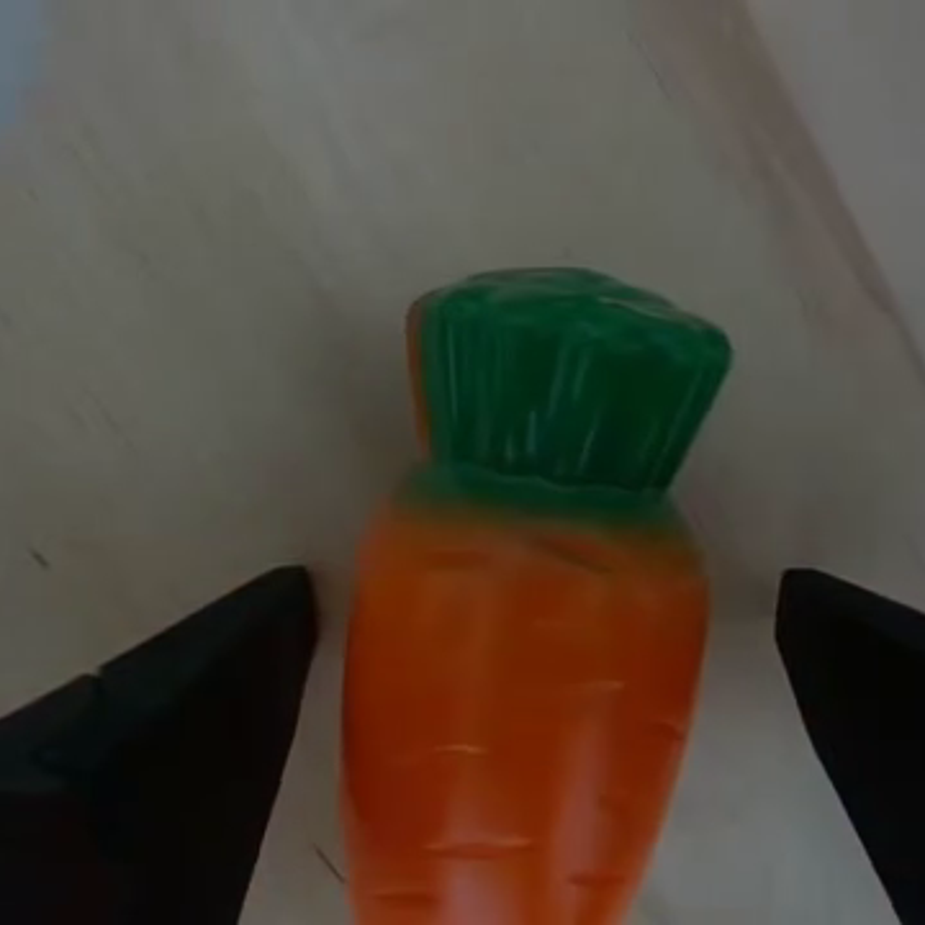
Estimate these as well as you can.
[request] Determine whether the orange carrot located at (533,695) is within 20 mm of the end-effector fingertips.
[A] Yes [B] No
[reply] B
